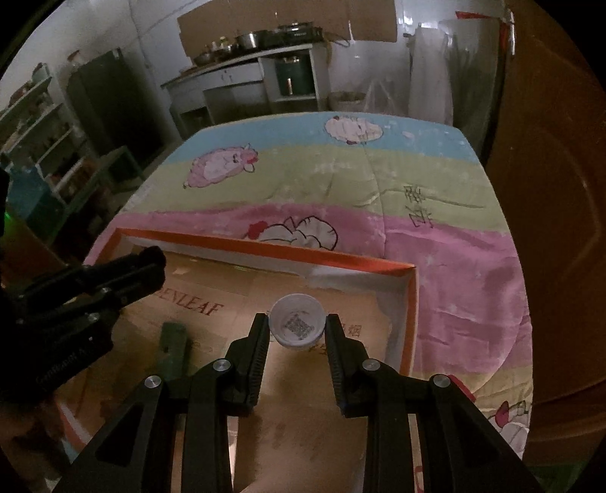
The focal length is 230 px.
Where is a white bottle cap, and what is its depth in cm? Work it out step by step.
Location: (297, 325)
Endpoints: (292, 349), (300, 293)
Apparent span = √((300 - 292)² + (349 - 293)²) = 57 px
True span ≈ 3.0 cm
Depth = focal length · true span / apparent span = 230 · 3.0 / 57 = 12.1 cm
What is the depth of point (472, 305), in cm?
13.5
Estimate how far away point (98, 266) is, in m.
0.124
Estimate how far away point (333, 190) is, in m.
0.224
